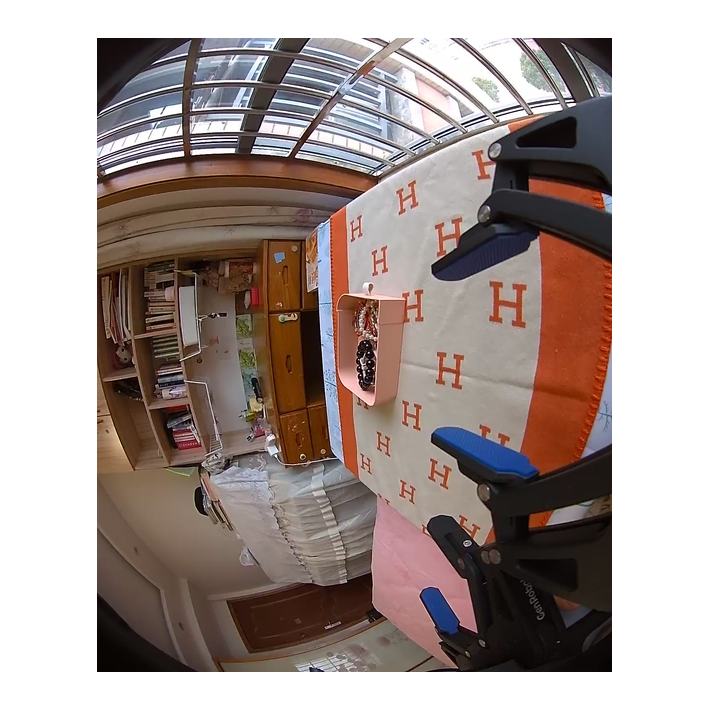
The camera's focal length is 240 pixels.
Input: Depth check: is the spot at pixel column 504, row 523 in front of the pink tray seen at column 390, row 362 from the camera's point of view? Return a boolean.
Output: true
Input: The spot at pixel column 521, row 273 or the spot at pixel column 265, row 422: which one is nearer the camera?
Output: the spot at pixel column 521, row 273
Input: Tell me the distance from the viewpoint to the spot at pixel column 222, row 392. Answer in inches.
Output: 55.1 inches
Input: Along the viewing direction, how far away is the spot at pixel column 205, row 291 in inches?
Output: 48.0 inches
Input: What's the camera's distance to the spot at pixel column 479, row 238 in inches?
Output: 3.0 inches
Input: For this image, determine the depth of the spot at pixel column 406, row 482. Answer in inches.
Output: 16.5 inches
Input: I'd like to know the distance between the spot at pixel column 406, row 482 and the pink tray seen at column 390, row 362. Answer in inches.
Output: 9.5 inches
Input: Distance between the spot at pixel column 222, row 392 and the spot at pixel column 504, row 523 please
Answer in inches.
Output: 67.2 inches
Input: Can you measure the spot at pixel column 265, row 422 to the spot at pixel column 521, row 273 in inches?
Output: 58.3 inches
